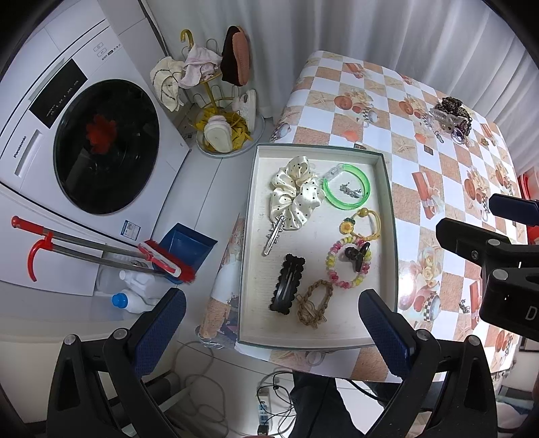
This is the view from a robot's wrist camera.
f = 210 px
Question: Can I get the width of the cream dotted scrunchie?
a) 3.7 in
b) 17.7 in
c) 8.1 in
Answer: a) 3.7 in

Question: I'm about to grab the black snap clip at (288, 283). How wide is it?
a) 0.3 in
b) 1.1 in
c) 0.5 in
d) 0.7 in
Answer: b) 1.1 in

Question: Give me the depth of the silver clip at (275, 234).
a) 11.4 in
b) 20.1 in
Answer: a) 11.4 in

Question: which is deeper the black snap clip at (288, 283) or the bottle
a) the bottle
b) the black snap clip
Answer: a) the bottle

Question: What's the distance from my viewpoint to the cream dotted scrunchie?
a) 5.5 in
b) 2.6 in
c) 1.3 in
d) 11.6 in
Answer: d) 11.6 in

